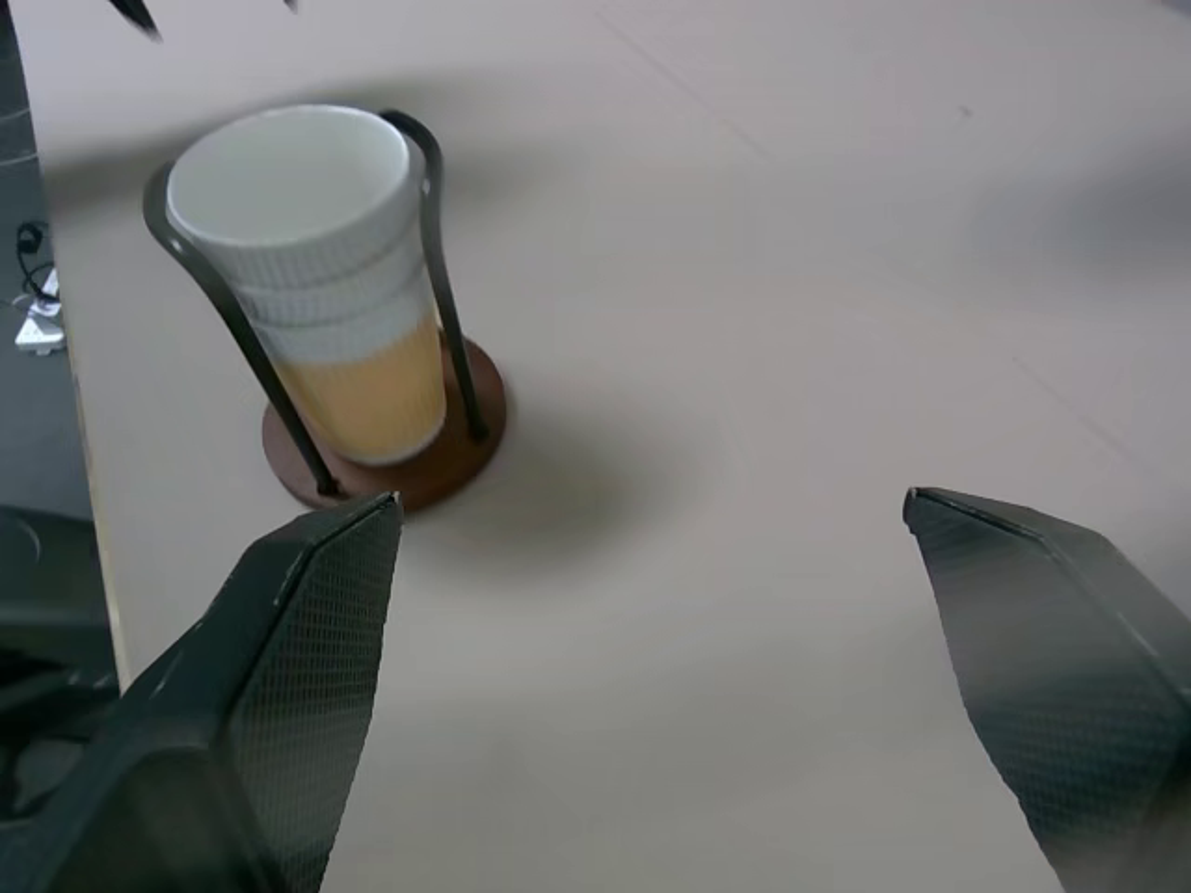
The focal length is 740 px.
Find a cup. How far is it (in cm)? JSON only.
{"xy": [300, 252], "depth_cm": 20.1}
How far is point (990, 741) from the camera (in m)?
0.082
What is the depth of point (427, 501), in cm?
30.2
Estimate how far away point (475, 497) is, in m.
0.308
